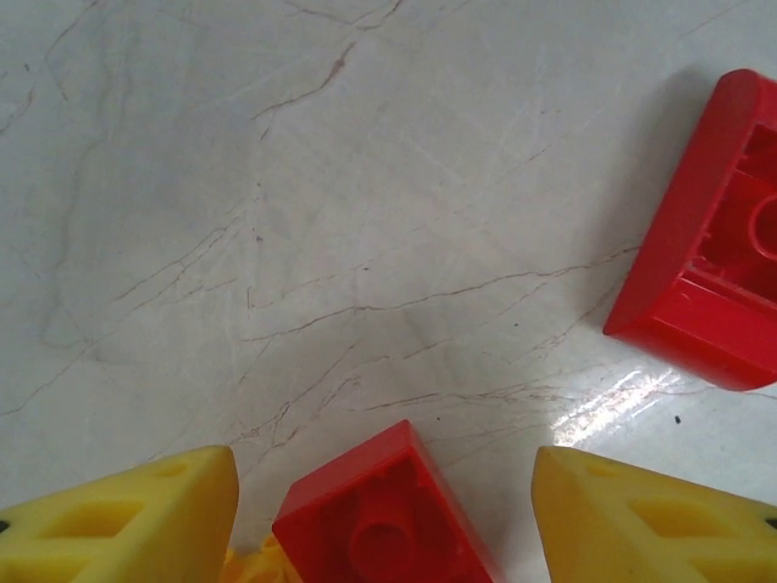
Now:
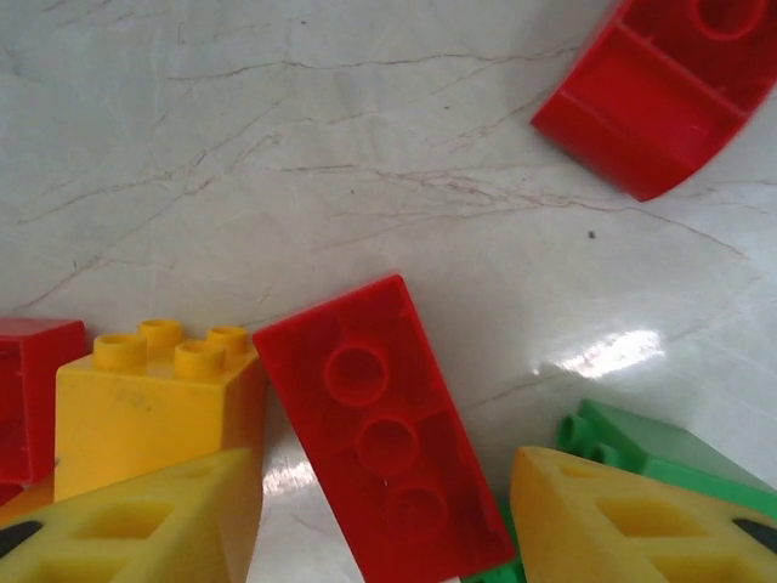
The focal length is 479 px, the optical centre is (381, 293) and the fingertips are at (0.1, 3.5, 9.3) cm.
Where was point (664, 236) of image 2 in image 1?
[749, 408]
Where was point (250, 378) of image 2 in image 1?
out of view
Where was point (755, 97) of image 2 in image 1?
out of view
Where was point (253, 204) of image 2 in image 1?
[342, 446]
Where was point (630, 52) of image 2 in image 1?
[709, 287]
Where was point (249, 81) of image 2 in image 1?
[322, 331]
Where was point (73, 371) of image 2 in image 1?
out of view
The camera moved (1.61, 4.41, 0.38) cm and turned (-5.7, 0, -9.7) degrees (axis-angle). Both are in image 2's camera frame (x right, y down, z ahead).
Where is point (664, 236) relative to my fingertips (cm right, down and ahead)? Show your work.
Same point in image 1: (749, 408)
Lens distortion: small
With the camera's turn undone = (749, 408) rotated by (5.7, 0, 9.7) degrees = (720, 417)
Disparity in y = 417 - 236 = 181 px
Pixels from centre = 417 - 293 = 124 px
Depth = (focal length * move down - pixels from centre * move ahead) / disparity = (479 * 4.41 - 124 * 0.38) / 181 = (2112.39 - 47.12) / 181 = 2065.27 / 181 = 11.4 cm
Right of the camera = (x - centre x) * depth / focal length = (664 - 381) * 11.4 / 479 = 6.7 cm
Down from the camera = (y - centre y) * depth / focal length = (236 - 293) * 11.4 / 479 = -1.4 cm
From the fingertips = (right, down, depth) - fingertips = (6.7, -1.4, 11.4) - (0.1, 3.5, 9.3) = (6.6, -4.9, 2.1) cm
Between the fingers? no
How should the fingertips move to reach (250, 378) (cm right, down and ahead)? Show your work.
Same point in image 1: out of view, so can't triangulate
Estimated depth: about 10.3 cm
Right of the camera = (x - centre x) * depth / focal length = (250 - 381) * 10.3 / 479 = -2.8 cm
Down from the camera = (y - centre y) * depth / focal length = (378 - 293) * 10.3 / 479 = 1.8 cm
From the fingertips = (right, down, depth) - fingertips = (-2.8, 1.8, 10.3) - (0.1, 3.5, 9.3) = (-2.9, -1.7, 1.0) cm
Between the fingers? no
